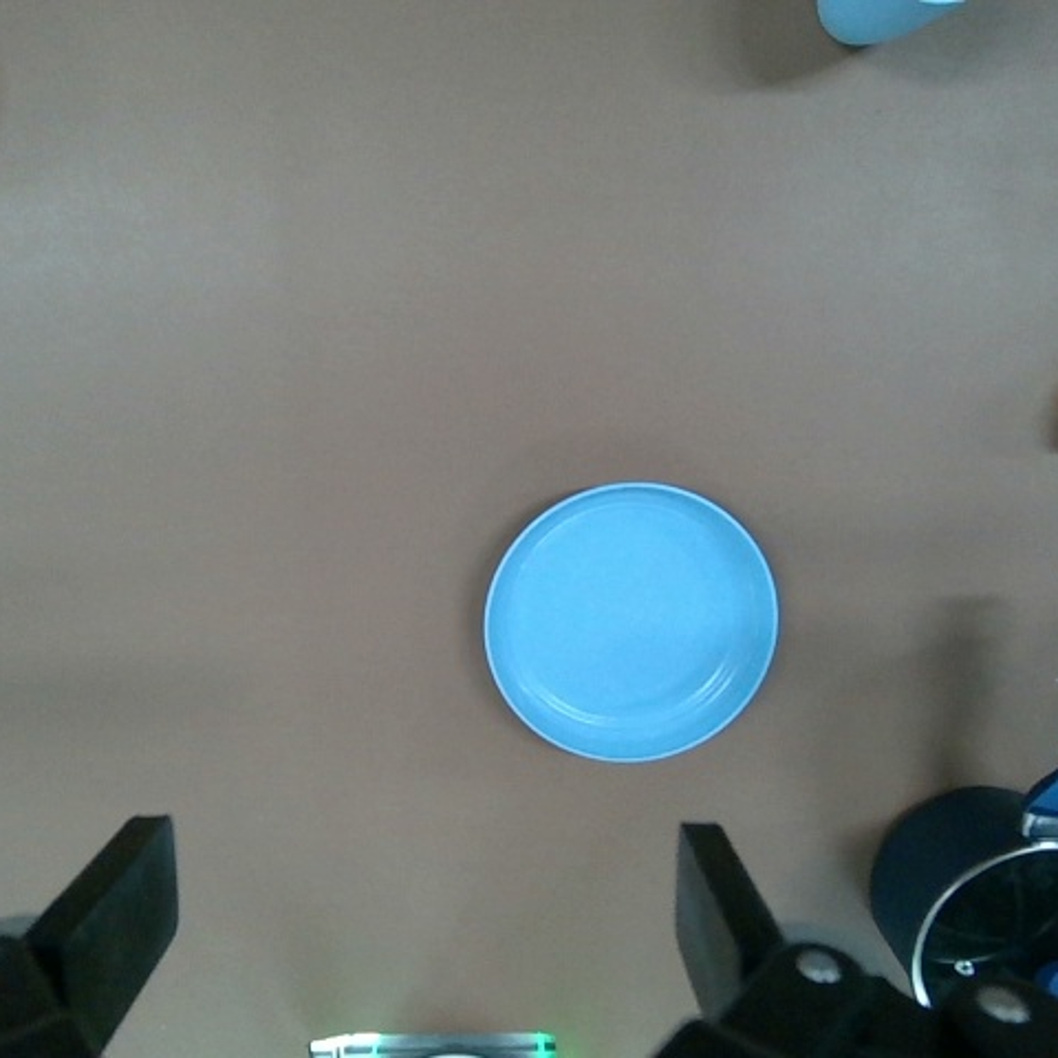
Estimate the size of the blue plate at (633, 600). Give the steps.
Real span ≈ 19.9 cm
Edges: (486, 622), (776, 622)
Span in pixels = 776 - 486 = 290 px
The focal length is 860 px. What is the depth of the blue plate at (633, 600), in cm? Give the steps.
Distance from the camera = focal length × real span / span in pixels = 860 × 19.9 / 290 = 59.0 cm
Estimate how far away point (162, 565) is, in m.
0.591
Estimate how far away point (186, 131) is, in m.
0.531
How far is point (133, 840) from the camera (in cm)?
13.6
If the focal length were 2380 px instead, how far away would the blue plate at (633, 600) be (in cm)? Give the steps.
Distance from the camera = focal length × real span / span in pixels = 2380 × 19.9 / 290 = 163.3 cm
